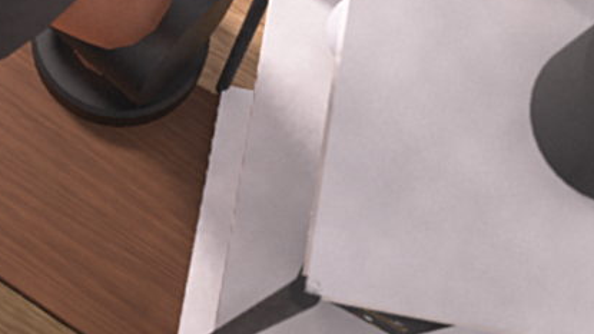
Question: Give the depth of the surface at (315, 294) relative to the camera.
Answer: The surface at (315, 294) has a depth from the camera of 332 millimetres.

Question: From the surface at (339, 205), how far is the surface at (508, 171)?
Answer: The Euclidean distance from the surface at (339, 205) to the surface at (508, 171) measures 60 millimetres.

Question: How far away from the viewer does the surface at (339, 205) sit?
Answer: The surface at (339, 205) has a depth from the camera of 340 millimetres.

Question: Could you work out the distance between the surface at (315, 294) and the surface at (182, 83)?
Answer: Going straight from the surface at (315, 294) to the surface at (182, 83) covers 475 millimetres.

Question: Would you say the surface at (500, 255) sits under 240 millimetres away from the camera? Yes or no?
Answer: no

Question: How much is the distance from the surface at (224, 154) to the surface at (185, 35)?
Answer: The straight-line distance between the surface at (224, 154) and the surface at (185, 35) is 147 millimetres.

